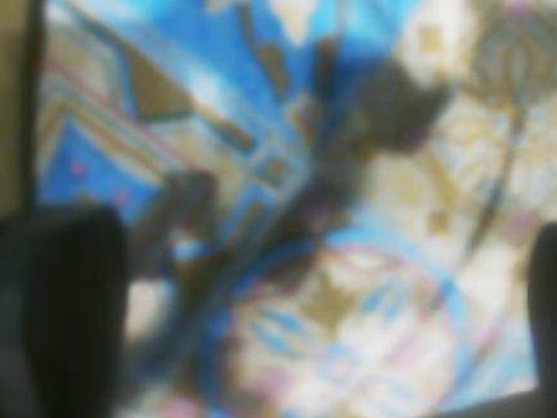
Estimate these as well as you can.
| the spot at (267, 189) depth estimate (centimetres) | 19.1 |
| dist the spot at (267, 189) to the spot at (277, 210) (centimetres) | 0.7 |
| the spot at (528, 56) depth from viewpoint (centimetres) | 19.6 |
